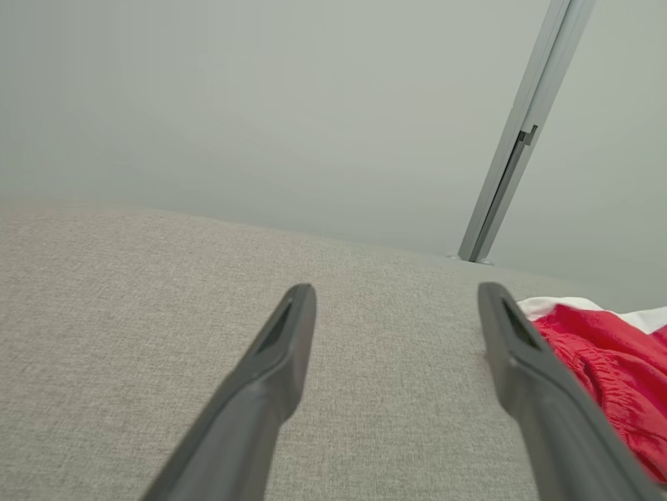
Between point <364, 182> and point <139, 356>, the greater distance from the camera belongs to point <364, 182>.
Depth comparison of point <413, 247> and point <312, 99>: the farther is point <413, 247>.
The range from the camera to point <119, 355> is 24.9 centimeters.
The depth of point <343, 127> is 67.8 centimeters.
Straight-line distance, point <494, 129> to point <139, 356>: 63.4 centimeters.
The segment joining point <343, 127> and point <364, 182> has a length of 9.9 centimeters.
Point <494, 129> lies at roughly 67.8 centimeters from the camera.
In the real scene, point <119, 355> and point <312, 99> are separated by 51.3 centimeters, point to point.
